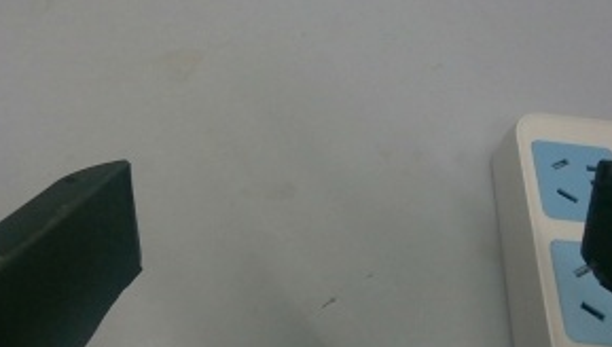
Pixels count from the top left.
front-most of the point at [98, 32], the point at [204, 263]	The point at [204, 263].
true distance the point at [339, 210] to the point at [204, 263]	5.9 centimeters.
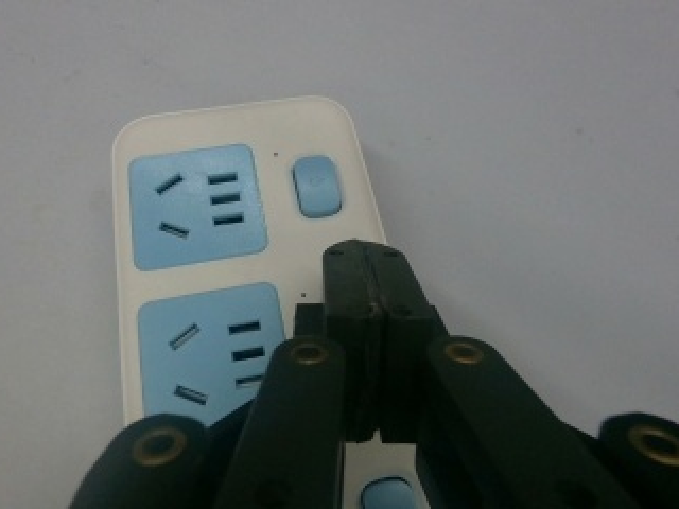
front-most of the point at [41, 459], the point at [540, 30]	The point at [41, 459].
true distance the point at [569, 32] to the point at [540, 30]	1.3 centimeters.
